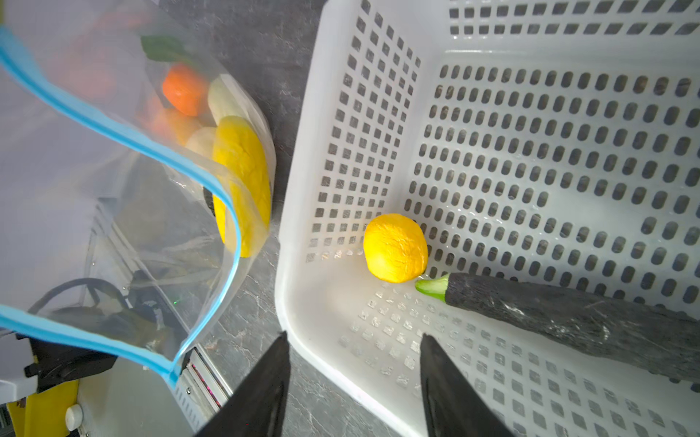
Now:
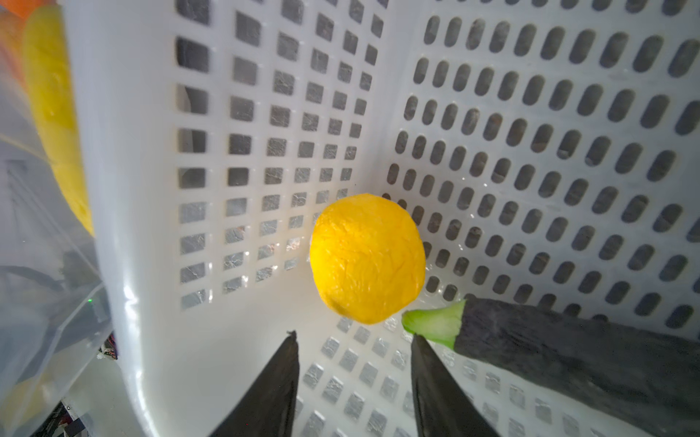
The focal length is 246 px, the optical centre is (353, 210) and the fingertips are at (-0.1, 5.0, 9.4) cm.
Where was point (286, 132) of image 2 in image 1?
[357, 179]
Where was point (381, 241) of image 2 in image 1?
[404, 234]
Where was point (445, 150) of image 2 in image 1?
[437, 191]
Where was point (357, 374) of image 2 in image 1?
[388, 317]
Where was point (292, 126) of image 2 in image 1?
[360, 177]
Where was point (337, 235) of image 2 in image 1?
[381, 230]
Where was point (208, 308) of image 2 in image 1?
[314, 265]
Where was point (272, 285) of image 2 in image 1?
[340, 262]
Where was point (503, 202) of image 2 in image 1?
[470, 219]
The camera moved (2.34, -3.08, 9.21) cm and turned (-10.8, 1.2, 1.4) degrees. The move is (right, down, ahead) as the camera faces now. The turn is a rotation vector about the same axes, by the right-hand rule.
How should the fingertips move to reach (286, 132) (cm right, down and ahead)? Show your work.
In image 1: (357, 179)
Lens distortion: small
With the camera's turn undone = (357, 179) rotated by (10.8, -1.2, -1.4) degrees = (351, 130)
Parallax in x = 351 - 286 = 65 px
Pixels from centre = 351 - 353 = -2 px
Depth = (focal length * move right - pixels from centre * move ahead) / parallax = (246 * 2.34 - (-2) * 9.21) / 65 = (575.64 - (-18.42)) / 65 = 594.06 / 65 = 9.1 cm
Right of the camera ~ -2.5 cm
Down from the camera ~ -2.7 cm
From the fingertips = (right, down, depth) - fingertips = (-2.5, -2.7, 9.1) - (-0.1, 5.0, 9.4) = (-2.4, -7.7, -0.3) cm
Between the fingers? no
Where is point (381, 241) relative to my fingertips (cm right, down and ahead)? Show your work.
In image 1: (404, 234)
Lens distortion: small
With the camera's turn undone = (404, 234) rotated by (10.8, -1.2, -1.4) degrees = (399, 186)
Parallax in y = 186 - 241 = -55 px
Pixels from centre = 186 - 210 = -24 px
Depth = (focal length * move down - pixels from centre * move ahead) / parallax = (246 * (-3.08) - (-24) * 9.21) / (-55) = (-757.68 - (-221.04)) / (-55) = -536.64 / (-55) = 9.8 cm
Right of the camera = (x - centre x) * depth / focal length = (381 - 353) * 9.8 / 246 = 1.1 cm
Down from the camera = (y - centre y) * depth / focal length = (241 - 210) * 9.8 / 246 = 1.2 cm
From the fingertips = (right, down, depth) - fingertips = (1.1, 1.2, 9.8) - (-0.1, 5.0, 9.4) = (1.2, -3.8, 0.4) cm
Between the fingers? no
